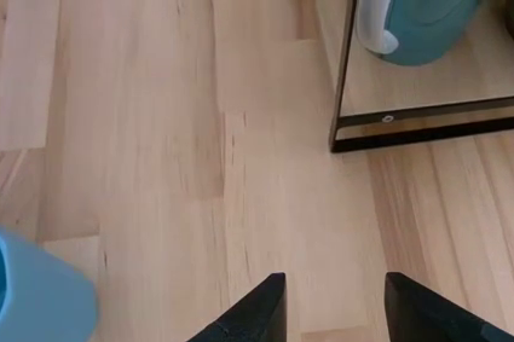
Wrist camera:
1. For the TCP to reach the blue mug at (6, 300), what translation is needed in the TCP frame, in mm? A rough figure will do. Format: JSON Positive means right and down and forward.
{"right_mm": -146, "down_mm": 40, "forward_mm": 56}
